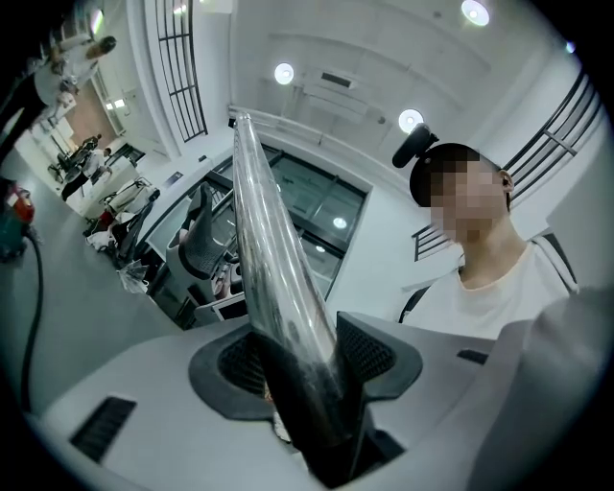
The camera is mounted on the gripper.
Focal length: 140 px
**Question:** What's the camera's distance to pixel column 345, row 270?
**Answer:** Depth: 233.5 centimetres.

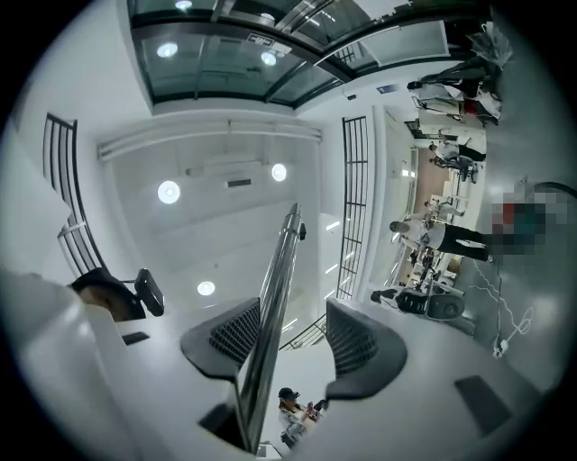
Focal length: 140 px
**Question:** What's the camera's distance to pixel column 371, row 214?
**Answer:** Depth: 374.1 centimetres.

